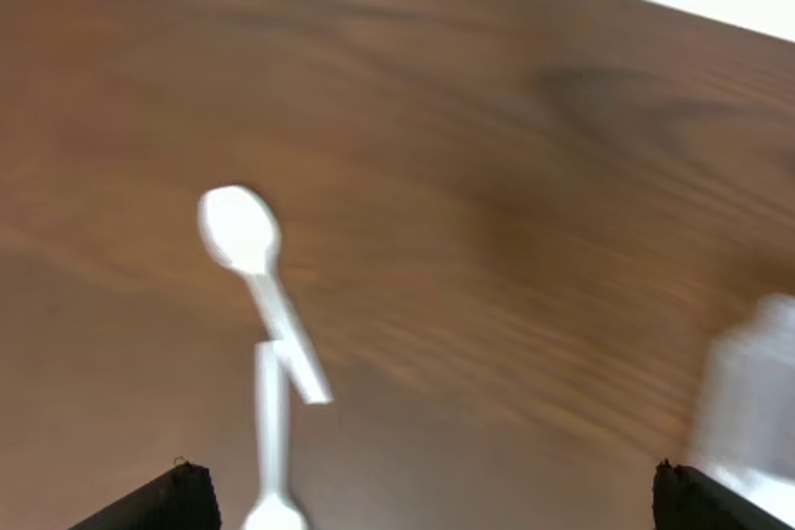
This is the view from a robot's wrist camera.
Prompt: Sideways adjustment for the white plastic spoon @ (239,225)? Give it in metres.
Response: Left 0.140 metres

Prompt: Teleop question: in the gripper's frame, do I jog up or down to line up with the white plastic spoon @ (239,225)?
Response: Down

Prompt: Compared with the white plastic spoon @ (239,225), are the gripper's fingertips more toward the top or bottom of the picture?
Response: Bottom

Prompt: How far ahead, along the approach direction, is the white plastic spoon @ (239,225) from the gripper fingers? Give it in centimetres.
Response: 32.3 centimetres

